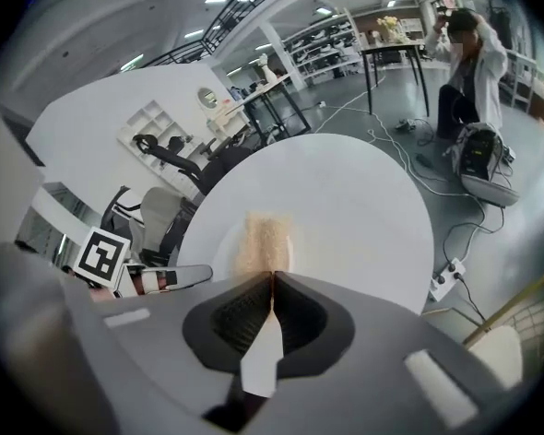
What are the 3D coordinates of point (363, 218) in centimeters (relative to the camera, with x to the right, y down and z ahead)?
(10.8, 0.3, 14.5)

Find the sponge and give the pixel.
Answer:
(266, 240)

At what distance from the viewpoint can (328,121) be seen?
141.2 cm

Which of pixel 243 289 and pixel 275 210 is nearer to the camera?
pixel 243 289

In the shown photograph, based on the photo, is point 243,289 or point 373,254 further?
point 373,254

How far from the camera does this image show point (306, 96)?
2287 mm

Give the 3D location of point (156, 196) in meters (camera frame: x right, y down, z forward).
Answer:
(-0.763, -0.120, 0.758)

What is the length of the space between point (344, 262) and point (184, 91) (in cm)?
341.4

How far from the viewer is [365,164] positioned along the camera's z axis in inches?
6.93

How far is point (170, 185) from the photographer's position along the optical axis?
6.694ft

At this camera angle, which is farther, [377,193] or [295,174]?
[295,174]

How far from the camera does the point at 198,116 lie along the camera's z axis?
2105 millimetres

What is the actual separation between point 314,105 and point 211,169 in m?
2.057

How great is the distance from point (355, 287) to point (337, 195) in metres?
0.118

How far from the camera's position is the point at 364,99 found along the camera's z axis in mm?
1277

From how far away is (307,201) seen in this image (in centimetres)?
20.6

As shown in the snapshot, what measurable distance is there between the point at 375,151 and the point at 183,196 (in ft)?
2.815

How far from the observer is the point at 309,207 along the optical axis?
0.650 feet
